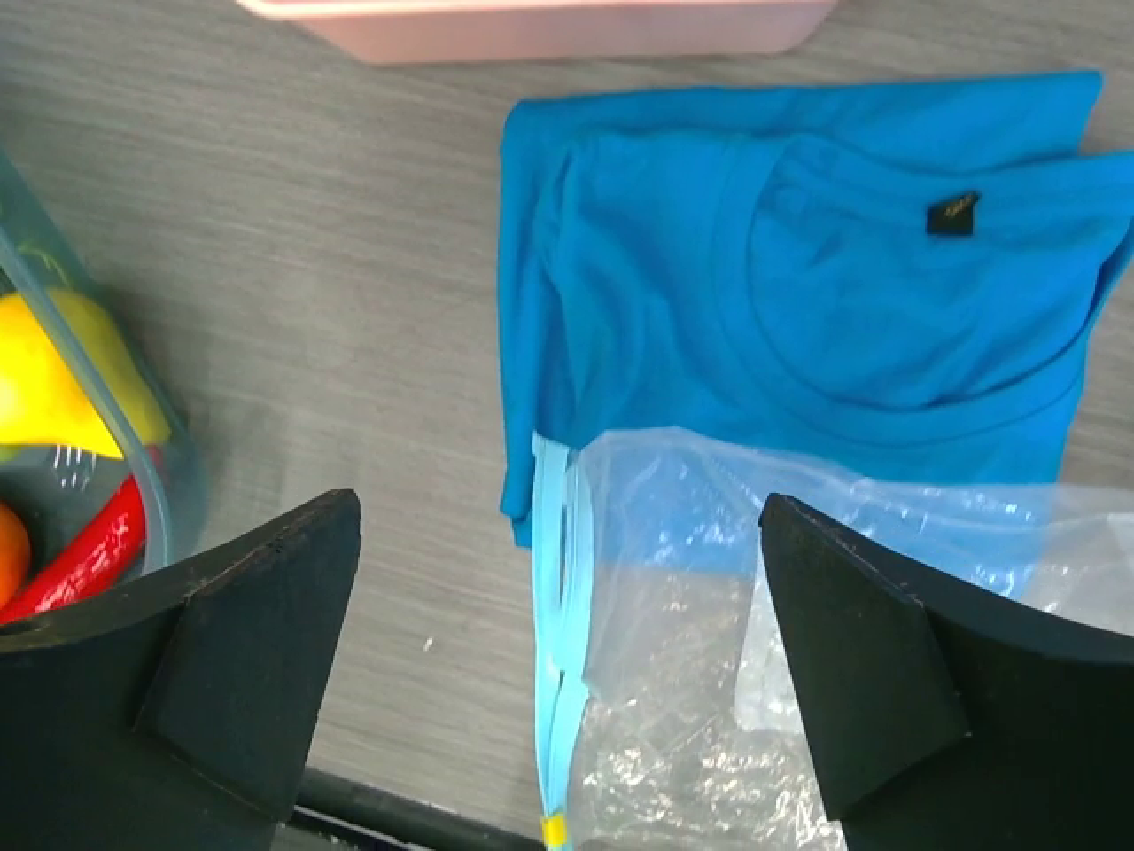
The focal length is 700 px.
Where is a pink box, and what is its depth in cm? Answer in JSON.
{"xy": [376, 31], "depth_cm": 26.3}
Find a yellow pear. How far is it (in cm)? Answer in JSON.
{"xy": [45, 406], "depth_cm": 30.2}
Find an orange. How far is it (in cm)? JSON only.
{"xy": [13, 536], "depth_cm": 35.6}
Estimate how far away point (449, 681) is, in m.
0.369
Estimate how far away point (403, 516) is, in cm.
35.6
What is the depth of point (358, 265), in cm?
33.6
